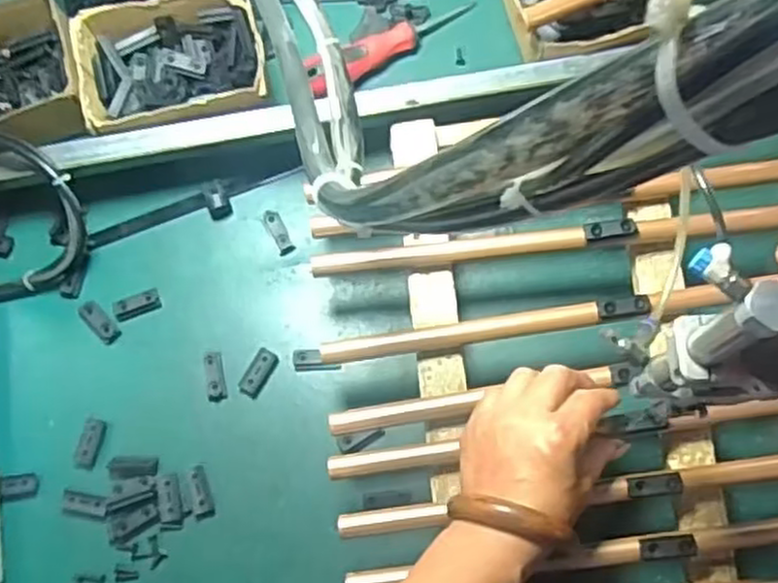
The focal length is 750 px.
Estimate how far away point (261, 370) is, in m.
0.575
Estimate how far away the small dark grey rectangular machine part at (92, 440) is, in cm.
57.4
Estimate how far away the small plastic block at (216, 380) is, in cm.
58.1
